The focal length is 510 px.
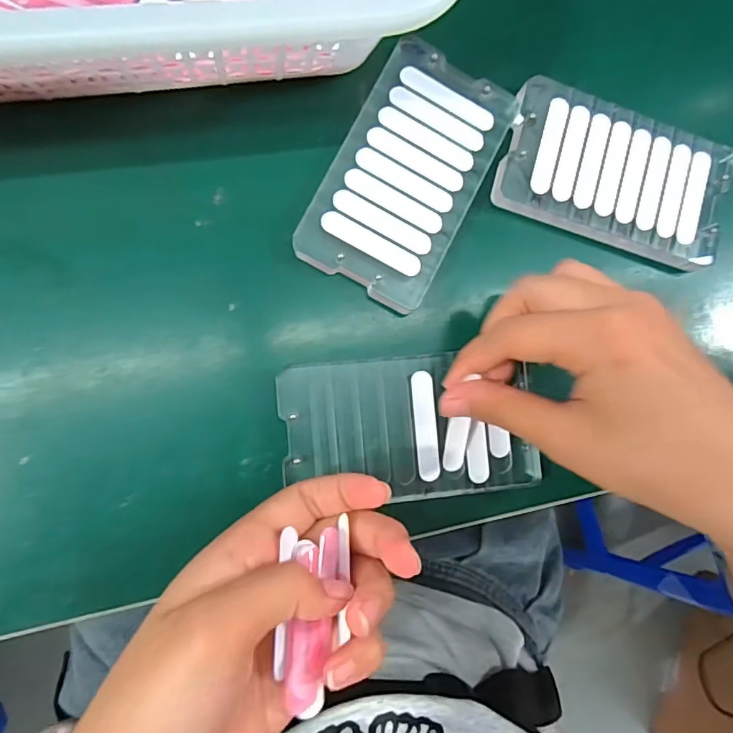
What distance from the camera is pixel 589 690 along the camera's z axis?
1.008m

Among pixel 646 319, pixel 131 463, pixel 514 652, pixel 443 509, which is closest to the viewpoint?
pixel 646 319

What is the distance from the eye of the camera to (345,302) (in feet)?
0.833

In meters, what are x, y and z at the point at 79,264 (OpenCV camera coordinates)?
(-0.132, -0.047, 0.236)

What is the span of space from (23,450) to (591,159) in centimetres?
30.6

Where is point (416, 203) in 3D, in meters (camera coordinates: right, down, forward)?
(0.024, -0.080, 0.251)

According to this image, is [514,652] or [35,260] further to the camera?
[514,652]

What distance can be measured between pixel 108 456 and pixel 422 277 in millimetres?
168

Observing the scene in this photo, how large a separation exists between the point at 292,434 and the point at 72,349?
106mm

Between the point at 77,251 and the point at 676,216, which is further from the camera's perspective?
the point at 676,216

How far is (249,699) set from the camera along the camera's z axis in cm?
18.1

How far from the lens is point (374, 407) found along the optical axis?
0.796 ft

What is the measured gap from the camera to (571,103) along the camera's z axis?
0.868ft

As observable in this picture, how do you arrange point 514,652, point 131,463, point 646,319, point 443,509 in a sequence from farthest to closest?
point 514,652
point 443,509
point 131,463
point 646,319

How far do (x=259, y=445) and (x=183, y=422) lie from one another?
3.7 cm

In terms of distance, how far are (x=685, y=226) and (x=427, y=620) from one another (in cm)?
28.4

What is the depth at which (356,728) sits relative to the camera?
10.30 inches

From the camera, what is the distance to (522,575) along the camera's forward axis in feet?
1.436

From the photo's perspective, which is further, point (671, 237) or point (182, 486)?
point (671, 237)

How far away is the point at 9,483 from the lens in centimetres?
22.6

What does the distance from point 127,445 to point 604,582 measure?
3.141 feet

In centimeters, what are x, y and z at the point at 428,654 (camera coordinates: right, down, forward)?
(3.9, 18.1, 32.4)

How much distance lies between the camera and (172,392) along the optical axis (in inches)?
9.46
